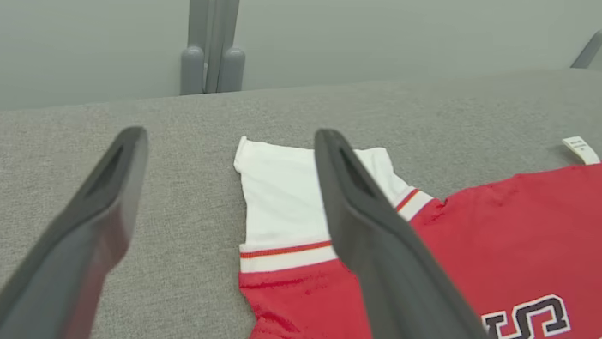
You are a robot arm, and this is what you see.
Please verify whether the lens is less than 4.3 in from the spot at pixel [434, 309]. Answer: yes
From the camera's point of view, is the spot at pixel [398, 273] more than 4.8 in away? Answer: no
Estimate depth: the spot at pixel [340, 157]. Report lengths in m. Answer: It's 0.098 m away.
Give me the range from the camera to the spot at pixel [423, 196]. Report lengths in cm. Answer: I'd estimate 34.4 cm.
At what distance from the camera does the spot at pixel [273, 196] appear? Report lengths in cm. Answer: The spot at pixel [273, 196] sits about 31.2 cm away.
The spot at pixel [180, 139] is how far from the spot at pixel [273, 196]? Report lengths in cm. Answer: Somewhere around 10.1 cm.
